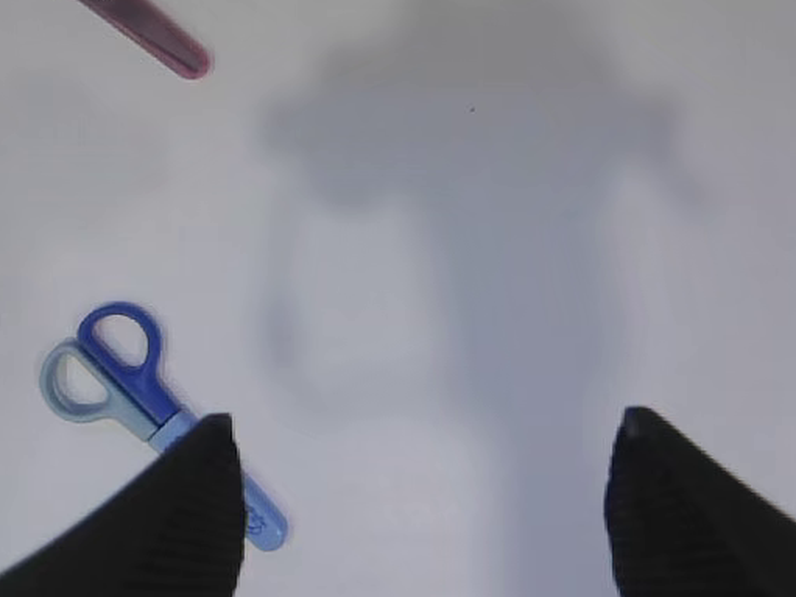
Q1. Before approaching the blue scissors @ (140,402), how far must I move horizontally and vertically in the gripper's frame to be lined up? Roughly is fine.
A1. It's 11 centimeters to the left and 11 centimeters down in the gripper's frame.

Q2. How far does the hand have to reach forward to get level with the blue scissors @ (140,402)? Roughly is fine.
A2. About 17 centimeters, forward only.

